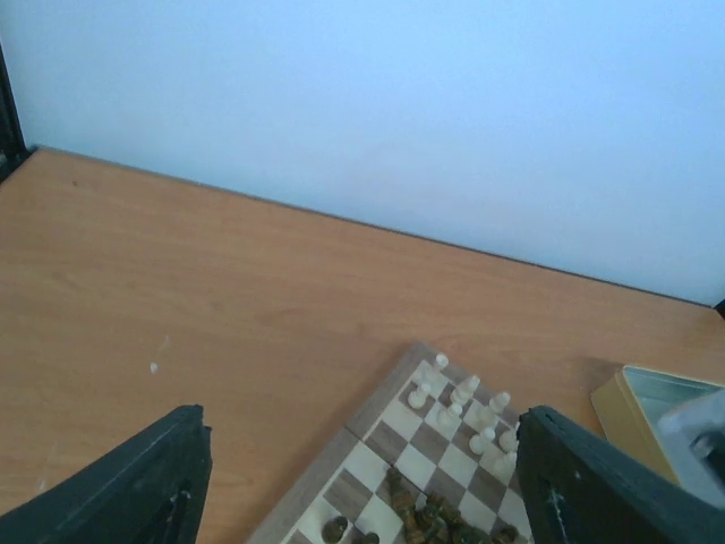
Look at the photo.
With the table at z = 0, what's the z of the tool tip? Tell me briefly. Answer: The drop is 286 mm.
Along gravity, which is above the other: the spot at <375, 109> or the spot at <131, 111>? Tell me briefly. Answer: It's the spot at <375, 109>.
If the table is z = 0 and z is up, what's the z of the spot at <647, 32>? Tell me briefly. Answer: Its height is 336 mm.
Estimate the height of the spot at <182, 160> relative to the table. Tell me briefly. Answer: Its height is 16 mm.
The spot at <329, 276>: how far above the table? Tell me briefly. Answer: It's 0 mm up.
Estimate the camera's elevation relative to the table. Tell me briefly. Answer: It's 372 mm up.
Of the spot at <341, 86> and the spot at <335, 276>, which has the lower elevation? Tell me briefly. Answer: It's the spot at <335, 276>.
